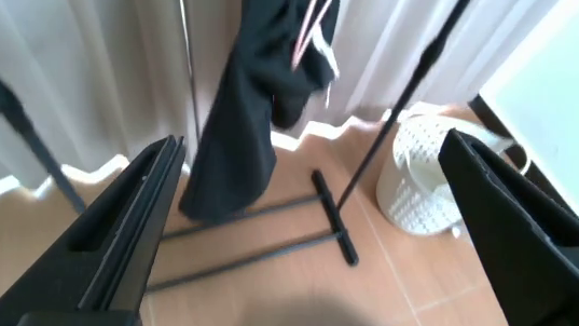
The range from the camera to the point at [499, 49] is 4.5 ft.
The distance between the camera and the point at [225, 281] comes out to 4.0 ft.
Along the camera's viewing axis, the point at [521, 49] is 5.0 ft out.
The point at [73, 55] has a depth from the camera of 2.9 ft.
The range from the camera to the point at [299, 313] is 3.9 ft.
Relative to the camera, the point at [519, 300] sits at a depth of 0.5 ft.
